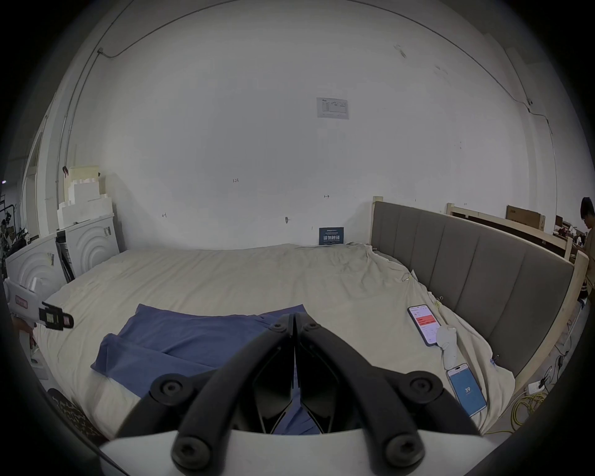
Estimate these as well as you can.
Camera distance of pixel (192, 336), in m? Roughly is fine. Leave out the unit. 0.38
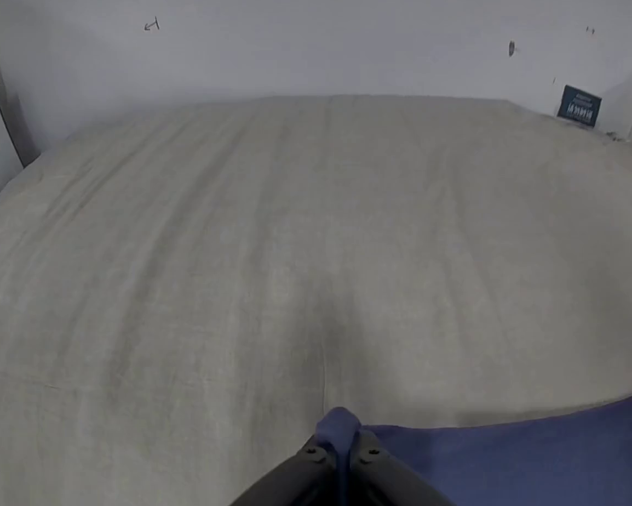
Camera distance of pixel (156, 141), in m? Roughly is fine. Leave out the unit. 0.56
